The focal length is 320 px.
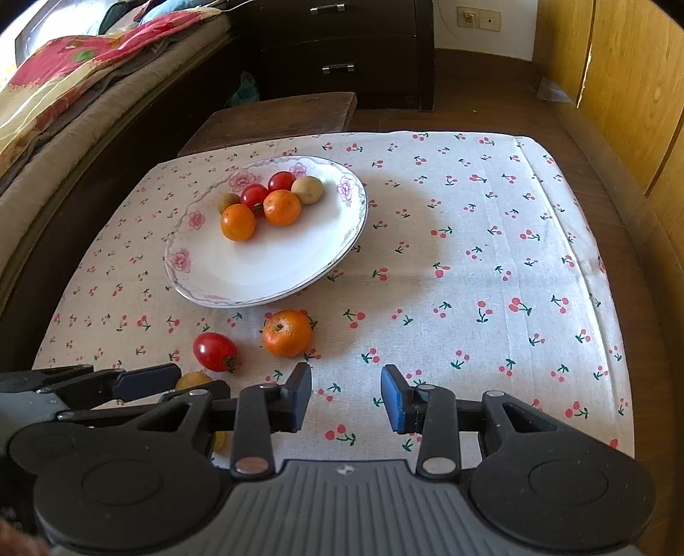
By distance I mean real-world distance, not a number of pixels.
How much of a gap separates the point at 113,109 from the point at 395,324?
56.5 cm

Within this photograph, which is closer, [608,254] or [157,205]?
[157,205]

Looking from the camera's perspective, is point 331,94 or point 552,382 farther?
point 331,94

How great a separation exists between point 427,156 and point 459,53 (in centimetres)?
105.0

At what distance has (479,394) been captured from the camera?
0.621 feet

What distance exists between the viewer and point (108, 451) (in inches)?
1.95

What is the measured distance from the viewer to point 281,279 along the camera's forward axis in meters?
0.255

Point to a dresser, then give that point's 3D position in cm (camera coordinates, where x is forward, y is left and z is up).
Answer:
(343, 51), at (71.1, 0.3, 70.1)

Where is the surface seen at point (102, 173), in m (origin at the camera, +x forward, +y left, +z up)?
(0.378, 0.393, 0.201)

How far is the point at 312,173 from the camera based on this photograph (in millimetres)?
305

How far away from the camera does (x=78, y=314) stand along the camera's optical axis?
0.273m

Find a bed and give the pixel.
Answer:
[64, 93]

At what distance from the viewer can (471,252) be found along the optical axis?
249 mm

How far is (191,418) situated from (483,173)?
1.112ft

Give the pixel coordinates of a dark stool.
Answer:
(273,114)

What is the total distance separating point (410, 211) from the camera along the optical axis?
0.934 feet

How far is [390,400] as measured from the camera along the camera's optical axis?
0.111 meters

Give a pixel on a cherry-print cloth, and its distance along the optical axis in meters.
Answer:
[490,257], 0.243 meters

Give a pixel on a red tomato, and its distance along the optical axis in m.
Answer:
(214,351), 0.210 m

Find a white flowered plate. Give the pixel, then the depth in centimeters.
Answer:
(256, 278), 26.0 centimeters

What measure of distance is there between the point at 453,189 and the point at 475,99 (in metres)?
0.903

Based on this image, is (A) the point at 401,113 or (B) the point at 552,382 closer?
(B) the point at 552,382

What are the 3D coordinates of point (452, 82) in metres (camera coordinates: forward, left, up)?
(0.970, -0.417, 0.827)
